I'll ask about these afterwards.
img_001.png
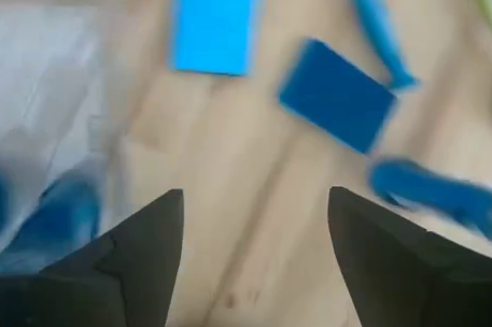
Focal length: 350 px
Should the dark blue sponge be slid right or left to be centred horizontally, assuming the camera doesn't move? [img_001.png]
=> Left.
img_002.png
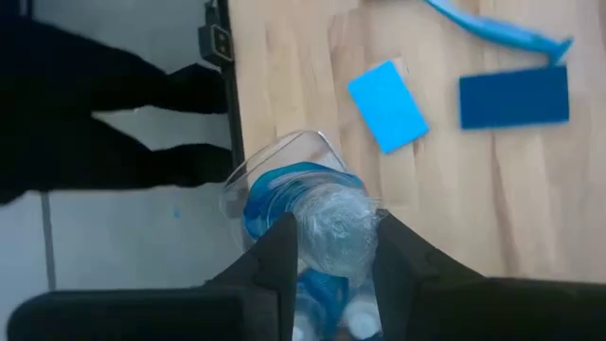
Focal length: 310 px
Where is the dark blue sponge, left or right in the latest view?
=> Right.
